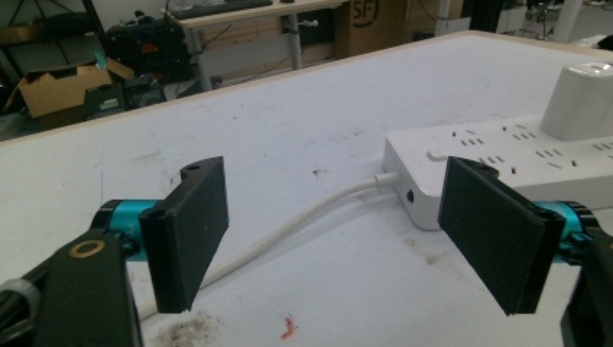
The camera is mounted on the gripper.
Operator: Estimate depth: pixel column 195, row 32.
Robot: 161.9 cm
Operator: distance camera pixel column 240, row 219
Robot: 23.1 cm
Operator: If I'm looking through this camera, how far away is pixel column 380, row 155?
Robot: 28.6 cm
Operator: Quick one: how much further out is pixel column 479, row 45 than pixel column 282, row 242?
Robot: 34.0 cm
Operator: Tell me the distance from the viewpoint to pixel column 101, row 239.
Robot: 6.4 cm
Operator: From pixel column 59, row 125, how far is pixel column 282, row 242?
Robot: 222.3 cm
Operator: Q: distance between pixel column 195, row 32 and pixel column 240, row 219?
Robot: 166.9 cm
